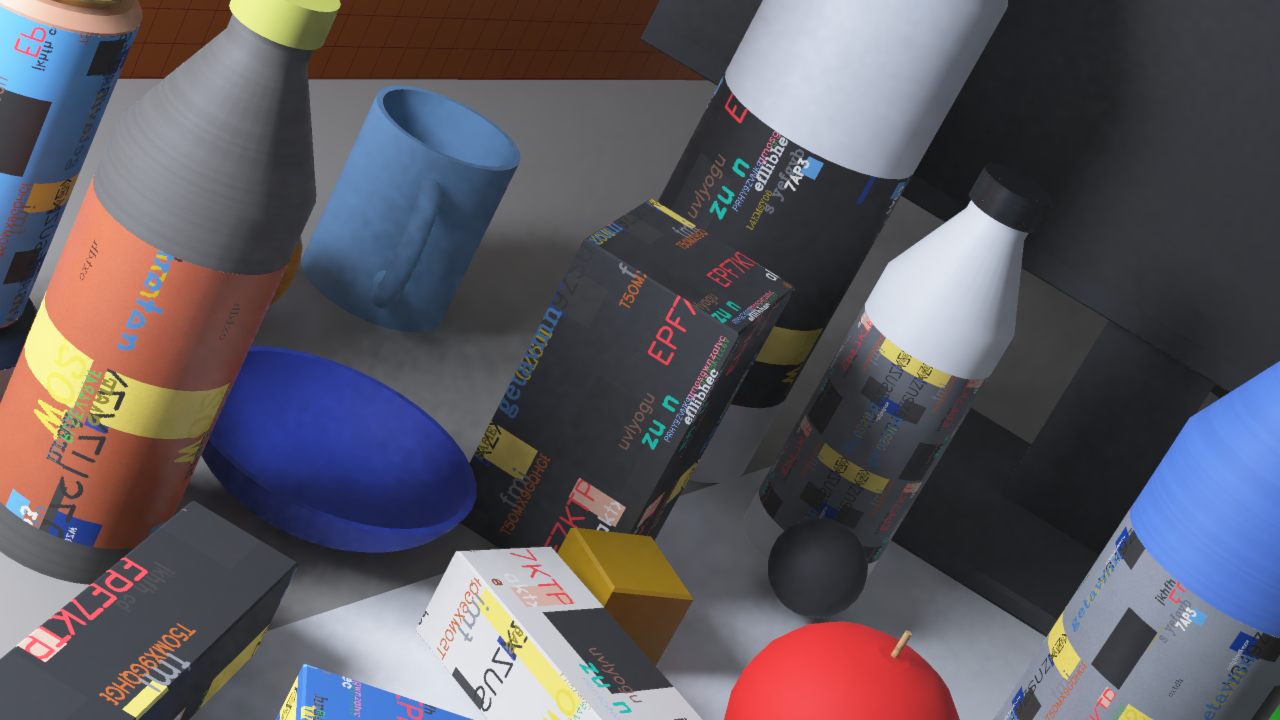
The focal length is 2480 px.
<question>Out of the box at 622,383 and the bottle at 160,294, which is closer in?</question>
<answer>bottle</answer>
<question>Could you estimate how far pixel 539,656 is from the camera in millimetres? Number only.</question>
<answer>810</answer>
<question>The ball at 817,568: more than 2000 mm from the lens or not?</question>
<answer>No.</answer>
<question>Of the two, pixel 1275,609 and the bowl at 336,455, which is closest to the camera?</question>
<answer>pixel 1275,609</answer>
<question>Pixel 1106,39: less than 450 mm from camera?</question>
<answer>No.</answer>
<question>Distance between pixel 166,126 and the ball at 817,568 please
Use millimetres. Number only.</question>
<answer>348</answer>
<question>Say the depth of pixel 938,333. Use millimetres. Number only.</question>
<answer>967</answer>
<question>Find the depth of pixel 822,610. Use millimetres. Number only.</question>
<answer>974</answer>
